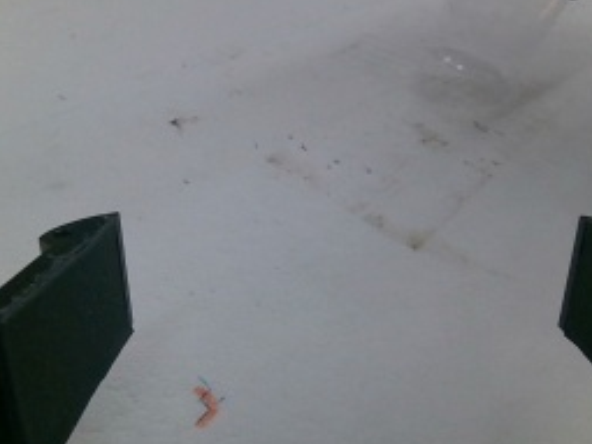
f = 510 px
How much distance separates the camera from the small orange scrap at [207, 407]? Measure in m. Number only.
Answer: 0.127
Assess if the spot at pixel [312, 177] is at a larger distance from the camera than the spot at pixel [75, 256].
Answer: Yes.
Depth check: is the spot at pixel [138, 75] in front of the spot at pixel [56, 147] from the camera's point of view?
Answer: No.
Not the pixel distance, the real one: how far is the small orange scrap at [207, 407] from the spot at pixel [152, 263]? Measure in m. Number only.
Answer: 0.054
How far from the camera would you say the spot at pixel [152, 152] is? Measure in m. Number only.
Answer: 0.208
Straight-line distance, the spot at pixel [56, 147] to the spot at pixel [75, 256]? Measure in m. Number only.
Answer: 0.146
